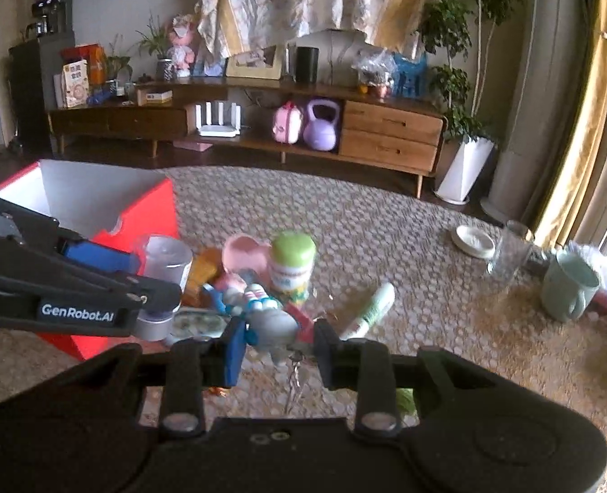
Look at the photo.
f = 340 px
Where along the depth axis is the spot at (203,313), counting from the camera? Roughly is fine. 0.3 m
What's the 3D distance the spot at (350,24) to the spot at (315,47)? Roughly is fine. 0.3 m
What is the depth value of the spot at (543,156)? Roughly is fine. 1.3 m
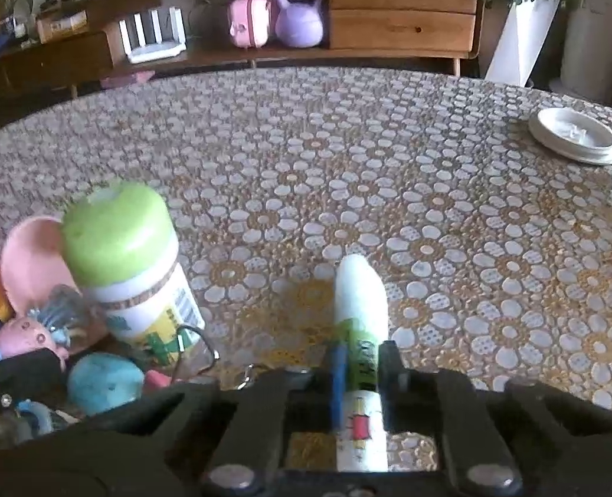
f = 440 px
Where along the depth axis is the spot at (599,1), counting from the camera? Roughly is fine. 1.1 m
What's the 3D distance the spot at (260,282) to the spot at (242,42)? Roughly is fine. 1.4 m
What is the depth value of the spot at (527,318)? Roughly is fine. 0.2 m
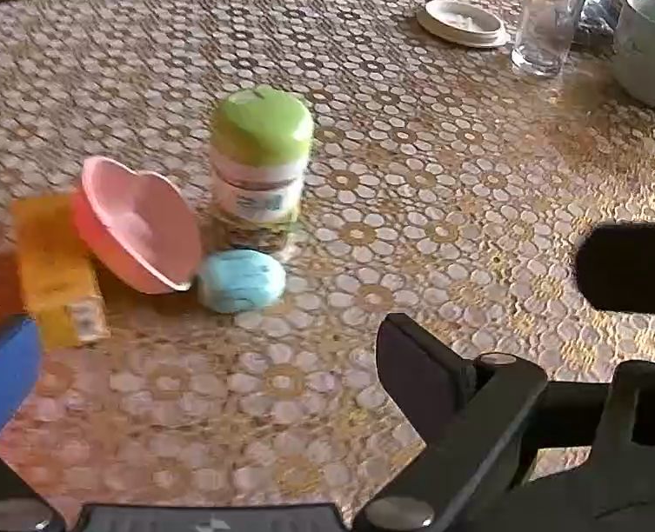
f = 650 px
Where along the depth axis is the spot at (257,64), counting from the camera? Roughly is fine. 0.5 m
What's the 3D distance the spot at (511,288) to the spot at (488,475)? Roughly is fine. 0.3 m
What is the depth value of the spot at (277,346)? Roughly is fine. 0.3 m
